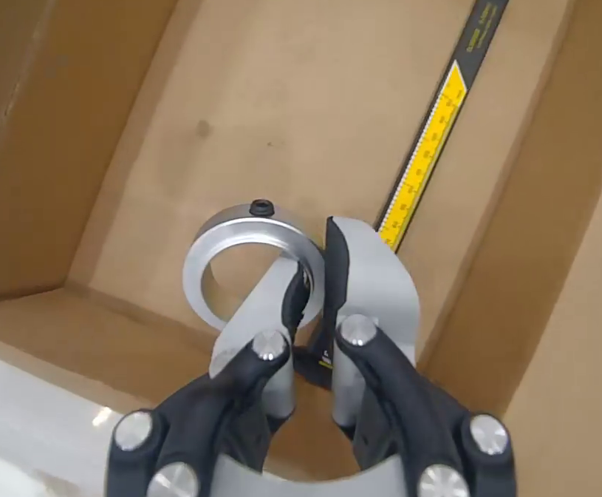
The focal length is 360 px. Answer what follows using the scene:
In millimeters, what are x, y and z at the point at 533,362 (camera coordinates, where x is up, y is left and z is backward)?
(-43, -87, -126)

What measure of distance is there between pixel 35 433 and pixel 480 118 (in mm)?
303

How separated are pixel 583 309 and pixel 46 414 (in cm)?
26.8

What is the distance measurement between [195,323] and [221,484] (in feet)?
0.46

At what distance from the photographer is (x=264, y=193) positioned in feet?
0.62

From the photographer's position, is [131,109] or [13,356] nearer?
[13,356]

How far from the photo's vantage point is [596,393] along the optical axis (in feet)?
0.45

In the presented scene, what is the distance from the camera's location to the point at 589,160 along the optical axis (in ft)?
0.45

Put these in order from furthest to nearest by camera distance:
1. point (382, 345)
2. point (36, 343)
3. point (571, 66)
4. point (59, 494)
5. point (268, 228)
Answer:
1. point (59, 494)
2. point (571, 66)
3. point (36, 343)
4. point (268, 228)
5. point (382, 345)

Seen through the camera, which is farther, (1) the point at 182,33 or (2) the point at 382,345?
(1) the point at 182,33

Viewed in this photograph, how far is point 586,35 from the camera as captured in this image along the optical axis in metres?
0.17

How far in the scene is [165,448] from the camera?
0.212 ft

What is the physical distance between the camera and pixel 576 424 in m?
0.14

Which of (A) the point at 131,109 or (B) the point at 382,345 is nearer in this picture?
(B) the point at 382,345

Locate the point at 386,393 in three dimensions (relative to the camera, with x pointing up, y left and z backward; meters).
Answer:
(-0.031, -0.018, -0.074)

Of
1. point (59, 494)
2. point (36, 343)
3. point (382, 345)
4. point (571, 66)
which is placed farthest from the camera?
point (59, 494)

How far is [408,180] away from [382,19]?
88 millimetres

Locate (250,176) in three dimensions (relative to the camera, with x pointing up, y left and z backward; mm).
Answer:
(38, 26, -190)

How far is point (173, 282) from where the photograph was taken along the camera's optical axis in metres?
0.19

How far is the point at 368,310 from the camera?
95mm

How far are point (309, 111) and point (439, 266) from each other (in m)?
0.11

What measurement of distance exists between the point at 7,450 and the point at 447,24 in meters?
0.34

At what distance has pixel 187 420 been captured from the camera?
0.07 m
